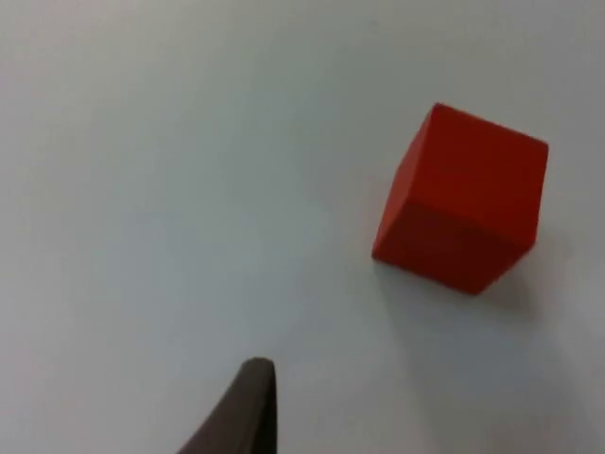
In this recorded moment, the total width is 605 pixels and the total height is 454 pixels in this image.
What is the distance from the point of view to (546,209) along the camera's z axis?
0.269 meters

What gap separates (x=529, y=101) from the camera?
0.296m

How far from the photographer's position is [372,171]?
10.32 inches

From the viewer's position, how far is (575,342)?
242 millimetres

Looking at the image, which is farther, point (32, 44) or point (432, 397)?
point (32, 44)

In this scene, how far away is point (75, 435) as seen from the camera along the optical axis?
0.195m

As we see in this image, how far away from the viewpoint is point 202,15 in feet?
0.935

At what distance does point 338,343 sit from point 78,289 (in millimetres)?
100

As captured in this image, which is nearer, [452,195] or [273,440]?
[273,440]

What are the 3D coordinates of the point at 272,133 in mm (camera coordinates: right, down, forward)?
(-13, -50, 262)

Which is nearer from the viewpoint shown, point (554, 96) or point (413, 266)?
point (413, 266)

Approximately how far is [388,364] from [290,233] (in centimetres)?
6.6

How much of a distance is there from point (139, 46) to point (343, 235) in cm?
13.1

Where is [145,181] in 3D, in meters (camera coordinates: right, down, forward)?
(-0.065, -0.026, 0.241)

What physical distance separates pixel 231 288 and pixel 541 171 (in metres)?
0.123

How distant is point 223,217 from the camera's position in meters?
0.240

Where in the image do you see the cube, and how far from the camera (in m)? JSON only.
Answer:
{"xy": [463, 199], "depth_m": 0.198}

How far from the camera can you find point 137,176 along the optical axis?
0.791 feet
